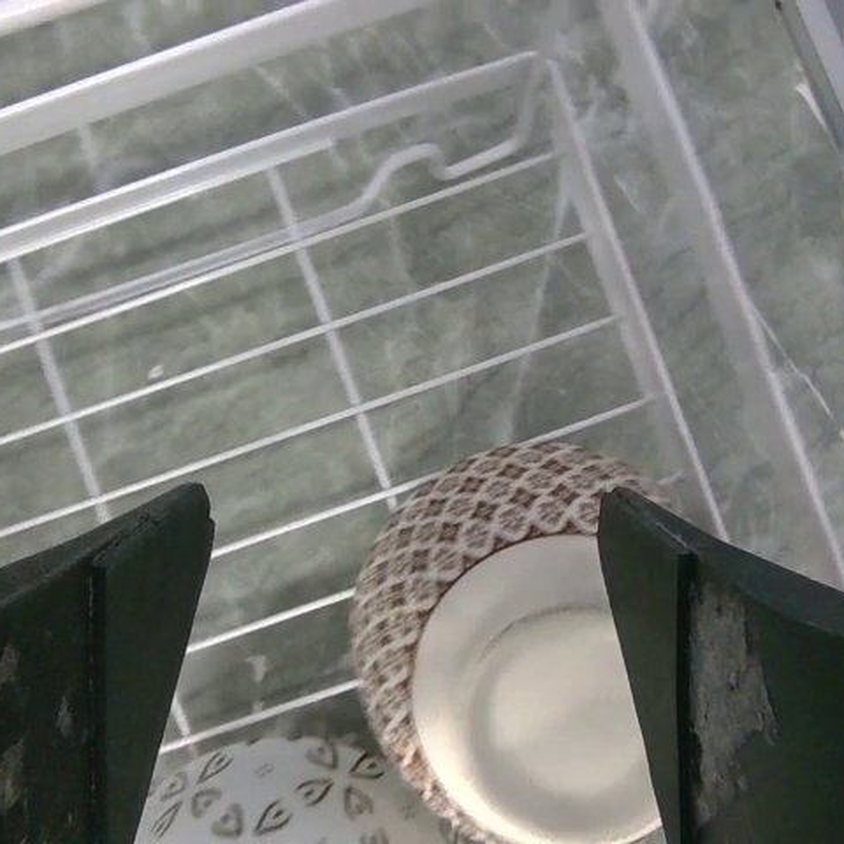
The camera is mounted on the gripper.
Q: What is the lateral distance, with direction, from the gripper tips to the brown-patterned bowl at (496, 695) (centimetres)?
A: 1.8 cm right
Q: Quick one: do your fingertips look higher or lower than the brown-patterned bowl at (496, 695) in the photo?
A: higher
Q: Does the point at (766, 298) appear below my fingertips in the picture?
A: no
